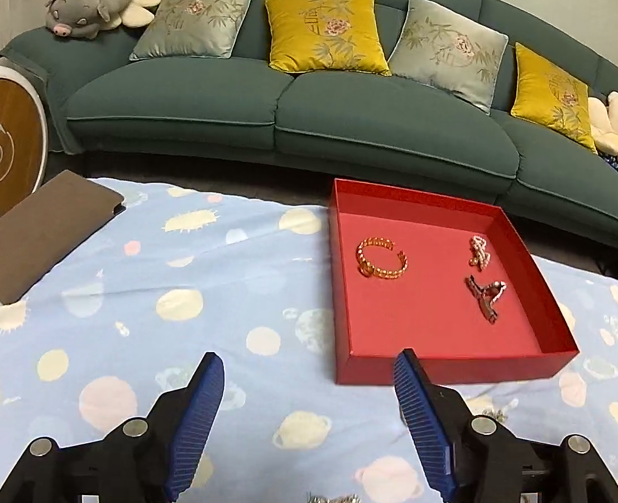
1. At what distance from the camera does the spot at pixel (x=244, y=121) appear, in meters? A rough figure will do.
0.86 m.
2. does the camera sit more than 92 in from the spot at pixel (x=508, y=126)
No.
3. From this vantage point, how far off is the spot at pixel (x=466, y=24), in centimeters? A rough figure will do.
101 cm.
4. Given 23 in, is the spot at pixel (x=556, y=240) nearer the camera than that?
No.
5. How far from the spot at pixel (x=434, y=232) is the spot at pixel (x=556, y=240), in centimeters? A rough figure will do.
117 cm.
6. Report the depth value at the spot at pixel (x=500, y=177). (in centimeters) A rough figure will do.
87 cm.
